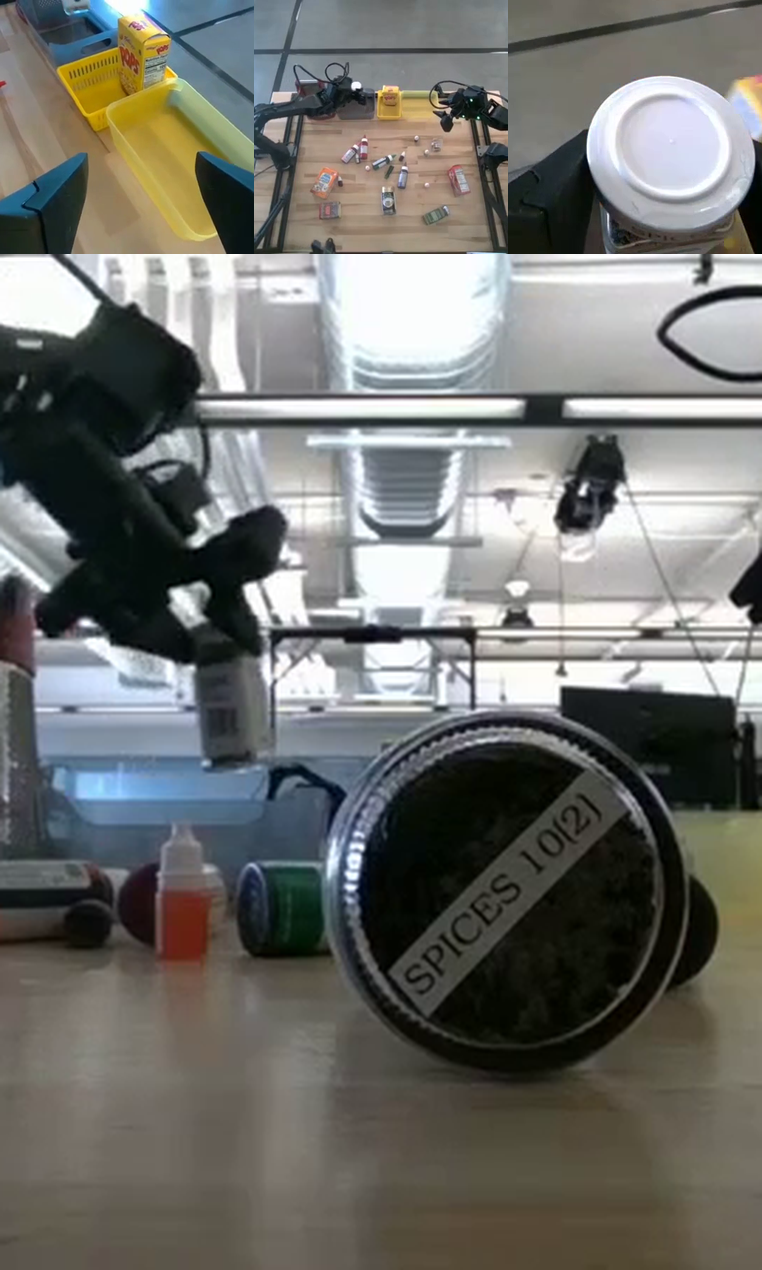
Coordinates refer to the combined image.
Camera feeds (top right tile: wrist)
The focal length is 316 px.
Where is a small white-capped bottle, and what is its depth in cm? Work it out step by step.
Position in the image: (670, 160)
Opposite edges: (590, 168), (754, 168)
Size in the image = 754 - 590 = 164 px
True size ≈ 4.3 cm
Depth = focal length · true size / size in the image = 316 · 4.3 / 164 = 8.3 cm
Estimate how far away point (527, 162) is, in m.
1.189
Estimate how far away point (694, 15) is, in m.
1.950
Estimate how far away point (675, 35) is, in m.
1.806
